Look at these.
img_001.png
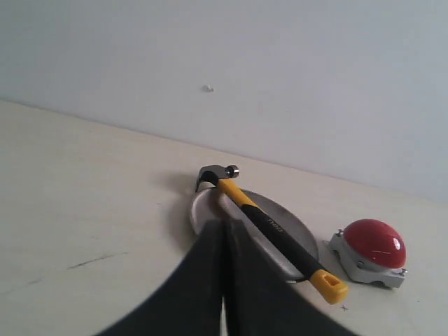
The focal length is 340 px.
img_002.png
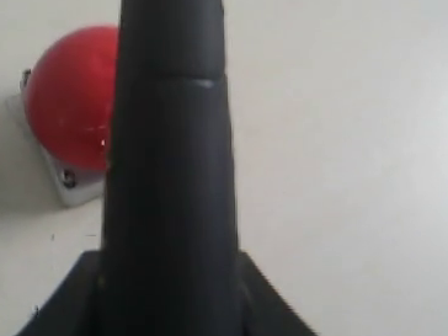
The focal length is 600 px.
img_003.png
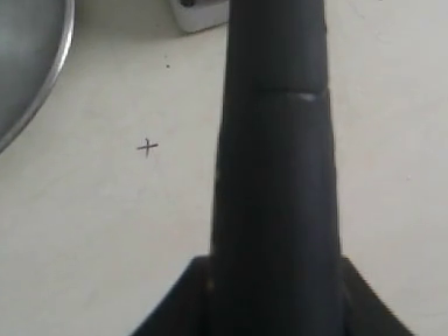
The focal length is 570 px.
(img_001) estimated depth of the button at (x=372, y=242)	495 millimeters
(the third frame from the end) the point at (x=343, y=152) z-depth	795 millimeters
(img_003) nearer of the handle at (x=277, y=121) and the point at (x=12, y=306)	the handle at (x=277, y=121)
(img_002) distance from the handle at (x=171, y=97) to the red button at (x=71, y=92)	241 millimeters
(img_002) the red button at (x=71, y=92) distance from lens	317 millimeters
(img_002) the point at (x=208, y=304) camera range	82 millimeters
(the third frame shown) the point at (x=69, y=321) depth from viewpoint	265 millimeters
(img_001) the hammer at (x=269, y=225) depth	477 millimeters
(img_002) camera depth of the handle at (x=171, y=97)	90 millimeters
